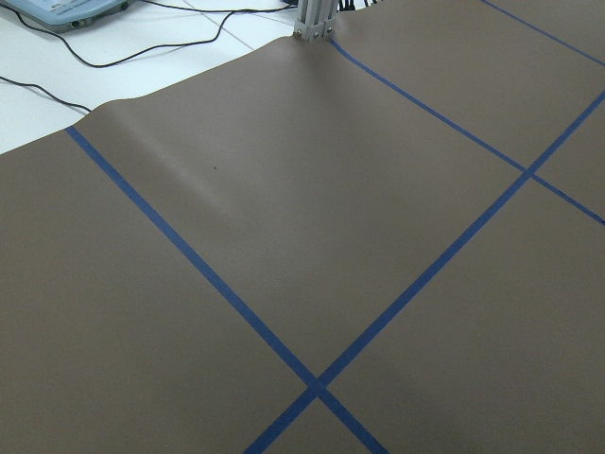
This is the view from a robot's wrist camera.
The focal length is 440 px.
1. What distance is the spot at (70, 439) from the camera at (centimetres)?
About 31.5 cm
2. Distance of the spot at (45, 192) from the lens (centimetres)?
About 44.2 cm
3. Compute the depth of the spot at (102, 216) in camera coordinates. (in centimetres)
About 43.4 cm
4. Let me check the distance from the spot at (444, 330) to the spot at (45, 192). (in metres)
About 0.415 m
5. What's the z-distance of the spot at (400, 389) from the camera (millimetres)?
About 372 mm
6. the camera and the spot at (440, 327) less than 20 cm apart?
No
